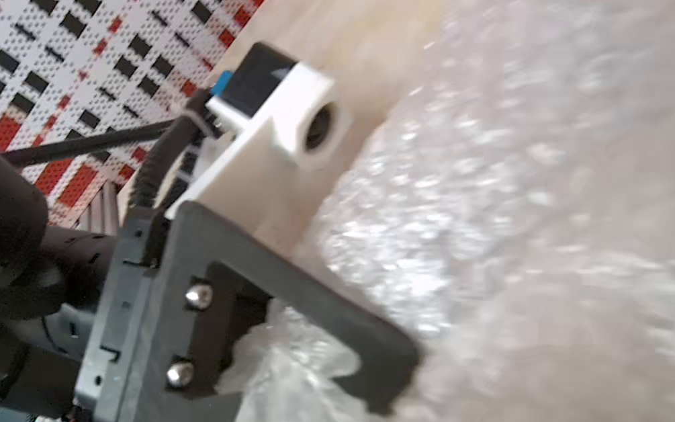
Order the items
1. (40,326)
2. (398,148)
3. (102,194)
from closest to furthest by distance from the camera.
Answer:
1. (398,148)
2. (40,326)
3. (102,194)

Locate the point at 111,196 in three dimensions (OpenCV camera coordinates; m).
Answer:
(-0.309, -0.018, 0.590)

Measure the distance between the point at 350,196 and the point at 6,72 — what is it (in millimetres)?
560

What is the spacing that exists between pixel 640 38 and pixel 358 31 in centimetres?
29.0

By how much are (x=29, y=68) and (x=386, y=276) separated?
0.577 m

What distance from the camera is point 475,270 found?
0.109 meters

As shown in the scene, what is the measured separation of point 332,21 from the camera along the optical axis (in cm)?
42.3

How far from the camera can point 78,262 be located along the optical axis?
0.567 ft

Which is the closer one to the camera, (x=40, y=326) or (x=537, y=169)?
(x=537, y=169)

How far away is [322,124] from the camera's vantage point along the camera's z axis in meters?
0.203

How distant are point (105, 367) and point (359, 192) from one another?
0.299 ft

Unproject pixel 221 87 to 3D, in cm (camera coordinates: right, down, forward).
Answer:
(-5.1, -4.9, 20.0)

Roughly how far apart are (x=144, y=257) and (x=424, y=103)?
0.094 metres

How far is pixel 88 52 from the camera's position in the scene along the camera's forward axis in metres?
0.539

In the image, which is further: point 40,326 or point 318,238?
point 40,326

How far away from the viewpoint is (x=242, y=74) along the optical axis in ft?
0.634

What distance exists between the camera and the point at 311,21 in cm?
44.8

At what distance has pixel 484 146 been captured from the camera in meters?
0.121

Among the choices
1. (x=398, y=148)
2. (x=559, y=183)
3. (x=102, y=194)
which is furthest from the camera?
(x=102, y=194)

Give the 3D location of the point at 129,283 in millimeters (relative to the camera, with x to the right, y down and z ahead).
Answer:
(-64, 21, 131)

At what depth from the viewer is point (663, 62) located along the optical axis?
11.1cm
